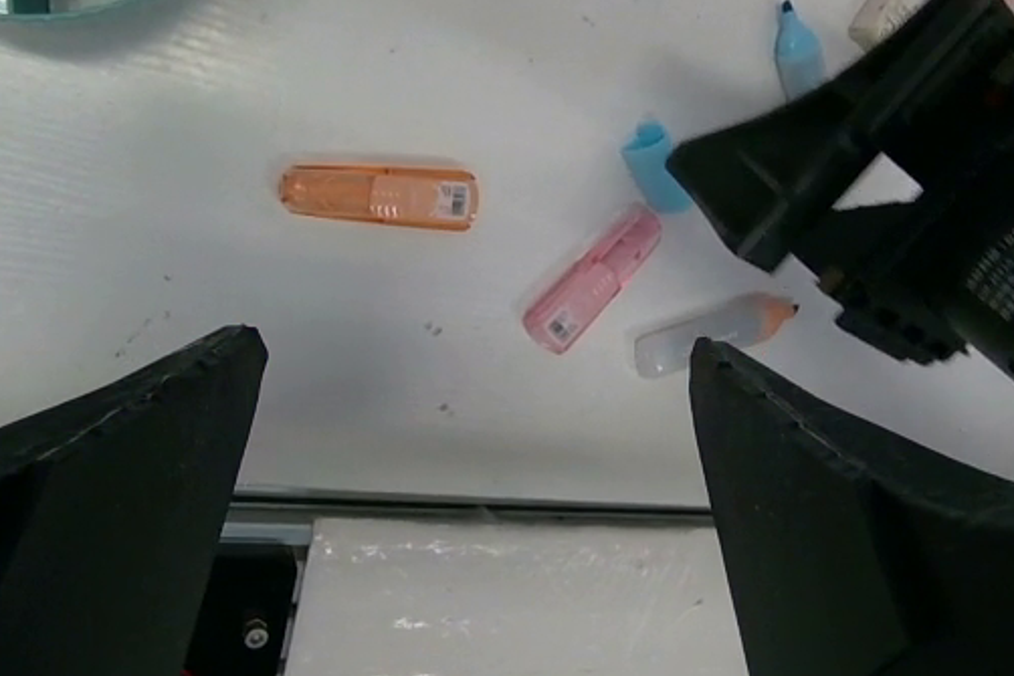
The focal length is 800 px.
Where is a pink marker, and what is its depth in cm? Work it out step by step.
Position in the image: (564, 313)
Edge pixels: (537, 340), (657, 220)
Span in the image = sqrt((657 - 537)^2 + (340 - 220)^2) = 170 px
True span ≈ 8.5 cm
Depth = focal length * true span / span in the image = 800 * 8.5 / 170 = 40.0 cm
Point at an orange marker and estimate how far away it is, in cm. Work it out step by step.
Position in the image: (433, 198)
Edge pixels: (279, 186), (477, 201)
Span in the image = sqrt((477 - 279)^2 + (201 - 186)^2) = 199 px
True span ≈ 8.5 cm
Depth = focal length * true span / span in the image = 800 * 8.5 / 199 = 34.2 cm
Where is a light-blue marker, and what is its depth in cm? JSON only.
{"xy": [796, 51], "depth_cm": 40.5}
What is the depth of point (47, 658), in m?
0.08
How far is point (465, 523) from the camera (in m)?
0.40
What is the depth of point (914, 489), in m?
0.08
